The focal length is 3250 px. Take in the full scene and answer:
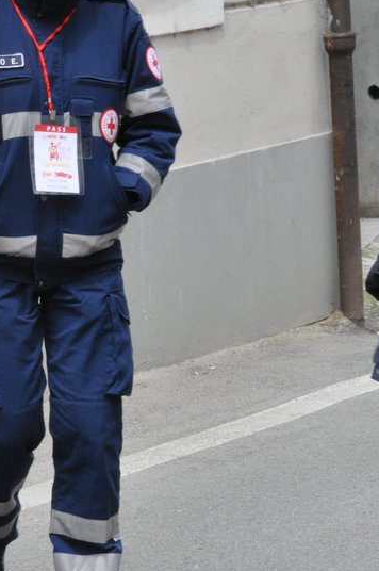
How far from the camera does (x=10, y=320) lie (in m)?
7.93

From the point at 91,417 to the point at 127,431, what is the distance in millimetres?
3839

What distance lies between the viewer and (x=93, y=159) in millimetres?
7954

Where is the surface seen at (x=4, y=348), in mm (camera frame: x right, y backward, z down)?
(-449, -7925, 154)

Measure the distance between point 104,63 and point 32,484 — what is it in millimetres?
3042

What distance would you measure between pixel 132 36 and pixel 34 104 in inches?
15.2

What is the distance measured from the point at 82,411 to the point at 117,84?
2.69 ft

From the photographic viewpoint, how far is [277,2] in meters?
14.2

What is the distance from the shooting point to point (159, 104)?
8.22 metres

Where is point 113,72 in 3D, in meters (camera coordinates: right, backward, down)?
(-0.19, -8.06, -0.53)

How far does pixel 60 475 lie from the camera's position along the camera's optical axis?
8080 mm

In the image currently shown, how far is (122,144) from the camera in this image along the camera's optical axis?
8239 mm

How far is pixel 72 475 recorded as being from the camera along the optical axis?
8021mm

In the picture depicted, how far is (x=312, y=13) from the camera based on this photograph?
1460 cm

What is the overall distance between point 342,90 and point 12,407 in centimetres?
693

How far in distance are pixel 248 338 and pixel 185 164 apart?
106cm

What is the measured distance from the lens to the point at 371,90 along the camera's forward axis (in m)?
18.0

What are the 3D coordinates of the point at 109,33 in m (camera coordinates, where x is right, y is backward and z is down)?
(-0.20, -8.06, -0.62)
